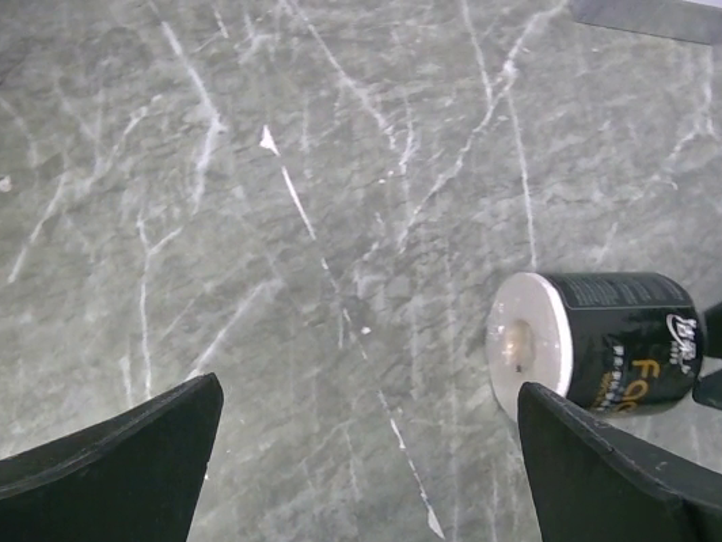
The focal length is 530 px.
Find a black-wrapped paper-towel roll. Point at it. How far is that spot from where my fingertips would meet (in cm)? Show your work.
Where the fingertips would meet: pixel (366, 392), depth ≈ 14.9 cm
Black-wrapped paper-towel roll: pixel (611, 340), depth ≈ 31.1 cm
Ahead = object depth - fingertip depth = 31.1 - 14.9 = 16.2 cm
Right of the fingertips ≈ 13.7 cm
Down from the fingertips ≈ -1.1 cm
Straight-line distance = √(ahead² + right² + down²) = √(16.2² + 13.7² + (-1.1)²) = 21.2 cm
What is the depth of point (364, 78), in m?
0.436
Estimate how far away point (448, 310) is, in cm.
40.0
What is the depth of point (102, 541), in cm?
9.0
